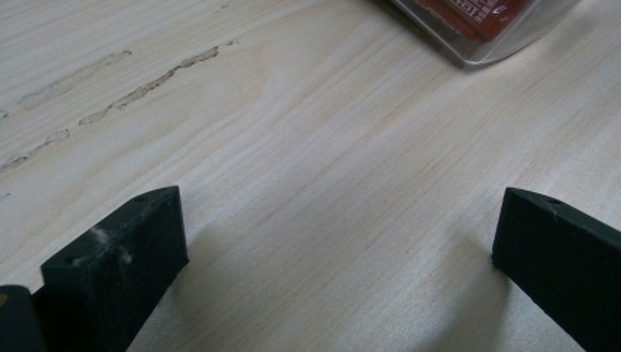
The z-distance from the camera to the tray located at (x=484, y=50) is 11.5 centimetres.
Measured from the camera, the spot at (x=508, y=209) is 8.0 centimetres away.
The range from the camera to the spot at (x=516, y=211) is 7.8 centimetres.
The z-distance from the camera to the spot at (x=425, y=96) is 12.4 centimetres.
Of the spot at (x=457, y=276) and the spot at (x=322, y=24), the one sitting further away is the spot at (x=322, y=24).
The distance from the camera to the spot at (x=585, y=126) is 11.7 centimetres.
